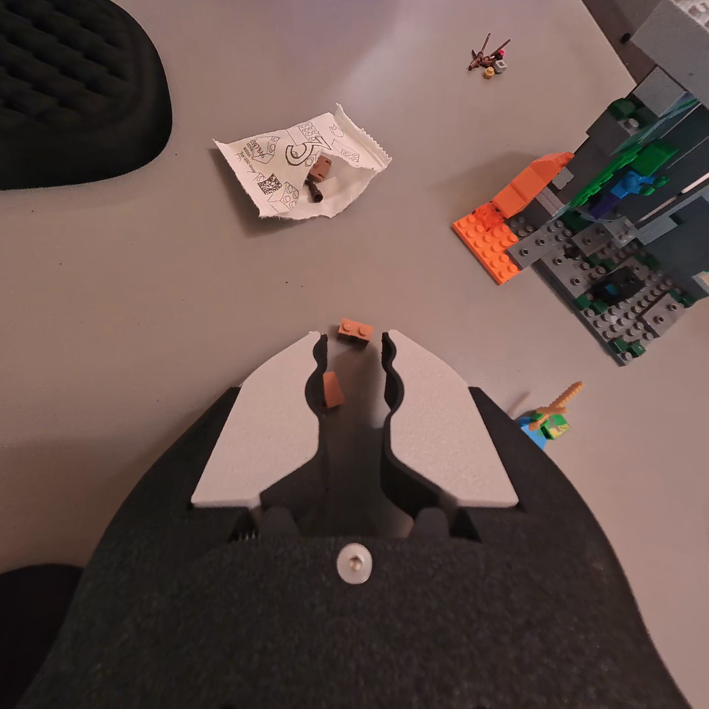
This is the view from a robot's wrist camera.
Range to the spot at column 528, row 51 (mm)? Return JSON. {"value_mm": 263}
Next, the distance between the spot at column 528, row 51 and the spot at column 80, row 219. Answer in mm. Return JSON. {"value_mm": 371}
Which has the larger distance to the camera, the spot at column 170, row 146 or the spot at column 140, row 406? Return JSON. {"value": "spot at column 170, row 146"}
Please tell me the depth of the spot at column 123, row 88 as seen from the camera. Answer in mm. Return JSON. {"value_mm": 153}
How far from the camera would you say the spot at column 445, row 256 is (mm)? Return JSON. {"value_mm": 181}
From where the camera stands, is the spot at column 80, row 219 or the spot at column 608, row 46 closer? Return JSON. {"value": "spot at column 80, row 219"}
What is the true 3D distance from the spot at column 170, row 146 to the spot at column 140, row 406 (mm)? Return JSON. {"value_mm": 148}
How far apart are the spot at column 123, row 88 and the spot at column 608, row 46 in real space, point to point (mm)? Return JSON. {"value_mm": 422}
